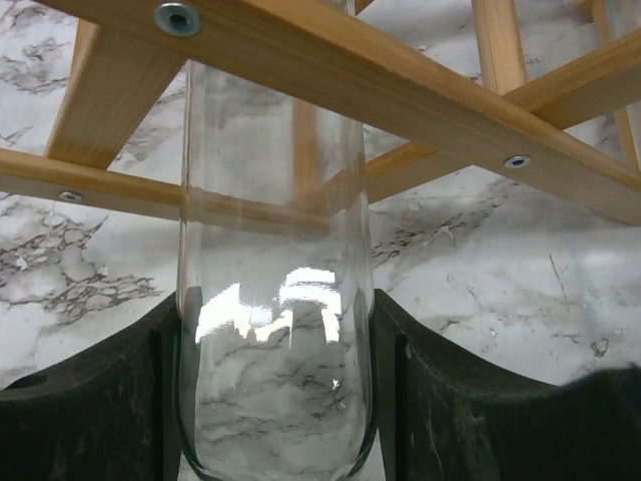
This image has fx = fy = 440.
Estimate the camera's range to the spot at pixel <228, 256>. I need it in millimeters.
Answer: It's roughly 115 millimeters from the lens.
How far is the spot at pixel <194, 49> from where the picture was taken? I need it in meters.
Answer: That's 0.079 meters.
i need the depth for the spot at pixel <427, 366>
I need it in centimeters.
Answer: Roughly 8.2 centimeters.
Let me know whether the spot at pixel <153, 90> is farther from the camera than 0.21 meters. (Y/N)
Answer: N
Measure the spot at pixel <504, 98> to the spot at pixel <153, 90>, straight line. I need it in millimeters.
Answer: It's about 95 millimeters.
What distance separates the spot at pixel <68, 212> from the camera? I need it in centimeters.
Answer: Roughly 24.8 centimeters.
